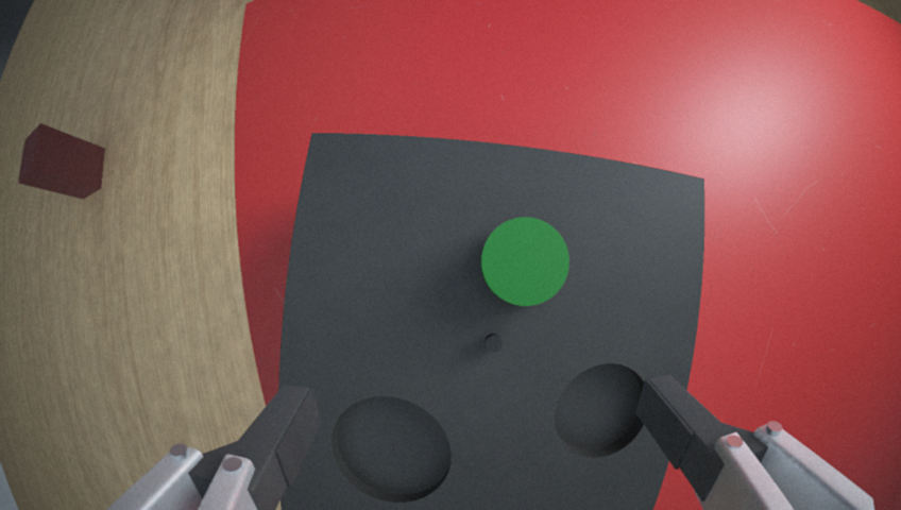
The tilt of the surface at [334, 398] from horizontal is 0 degrees.
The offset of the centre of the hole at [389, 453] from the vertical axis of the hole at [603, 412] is 8.6 cm.
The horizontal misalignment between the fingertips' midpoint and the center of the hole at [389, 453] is 5.0 cm.
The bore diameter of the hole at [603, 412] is 4.0 cm.
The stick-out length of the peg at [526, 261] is 1.4 cm.
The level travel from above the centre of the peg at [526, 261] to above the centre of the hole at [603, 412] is 6.8 cm.
